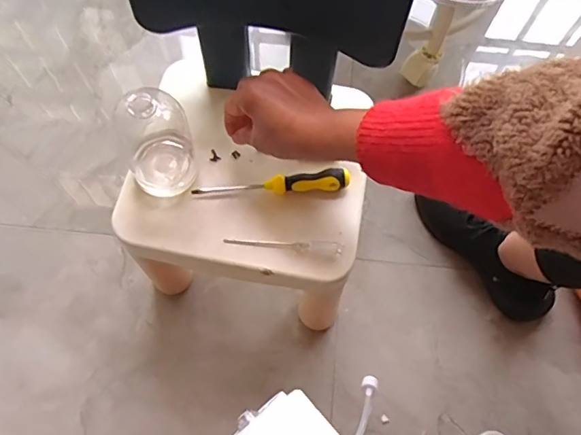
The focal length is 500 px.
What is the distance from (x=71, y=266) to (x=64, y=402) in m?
0.188

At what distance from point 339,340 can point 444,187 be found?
0.400 meters

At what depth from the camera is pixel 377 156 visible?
375 millimetres

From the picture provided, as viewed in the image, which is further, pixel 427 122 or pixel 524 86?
pixel 427 122

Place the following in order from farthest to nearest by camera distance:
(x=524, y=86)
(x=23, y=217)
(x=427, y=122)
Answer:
1. (x=23, y=217)
2. (x=427, y=122)
3. (x=524, y=86)

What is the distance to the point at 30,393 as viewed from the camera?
66.6 cm

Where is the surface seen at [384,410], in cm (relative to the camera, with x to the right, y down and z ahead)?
(12.6, 25.9, 67.3)

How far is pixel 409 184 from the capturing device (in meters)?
0.378

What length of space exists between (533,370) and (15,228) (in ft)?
2.522

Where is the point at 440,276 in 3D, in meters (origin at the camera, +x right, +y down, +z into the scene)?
(0.219, 0.086, 0.735)

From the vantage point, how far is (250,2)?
0.458 meters

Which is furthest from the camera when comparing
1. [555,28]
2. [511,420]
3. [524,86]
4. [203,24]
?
[555,28]

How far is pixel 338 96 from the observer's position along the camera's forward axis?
578mm

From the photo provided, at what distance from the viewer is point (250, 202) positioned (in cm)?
51.6

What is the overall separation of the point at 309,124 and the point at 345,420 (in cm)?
42.3

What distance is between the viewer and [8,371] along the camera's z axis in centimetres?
67.6

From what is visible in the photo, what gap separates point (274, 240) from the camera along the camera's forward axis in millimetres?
511

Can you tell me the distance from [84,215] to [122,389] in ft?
0.862

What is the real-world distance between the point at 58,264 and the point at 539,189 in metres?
0.667

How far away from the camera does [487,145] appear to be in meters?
0.304

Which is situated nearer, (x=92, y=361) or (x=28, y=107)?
(x=92, y=361)

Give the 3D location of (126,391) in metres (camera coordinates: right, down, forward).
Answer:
(-0.218, 0.232, 0.671)

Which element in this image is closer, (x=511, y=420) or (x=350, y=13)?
(x=350, y=13)
